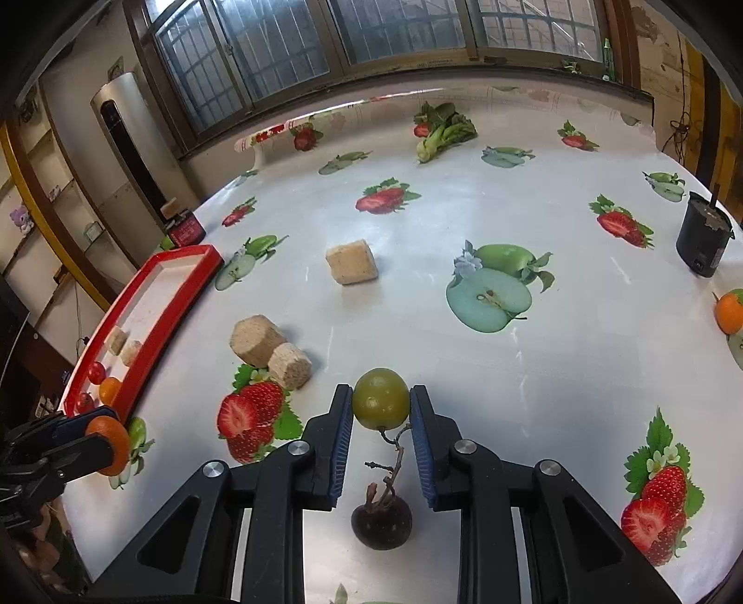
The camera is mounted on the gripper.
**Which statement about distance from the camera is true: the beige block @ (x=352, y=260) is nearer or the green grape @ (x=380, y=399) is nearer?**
the green grape is nearer

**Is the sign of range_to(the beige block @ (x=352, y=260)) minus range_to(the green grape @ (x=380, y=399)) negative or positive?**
positive

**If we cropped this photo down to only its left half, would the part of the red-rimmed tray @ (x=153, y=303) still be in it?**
yes

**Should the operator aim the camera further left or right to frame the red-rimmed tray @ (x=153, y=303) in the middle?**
left

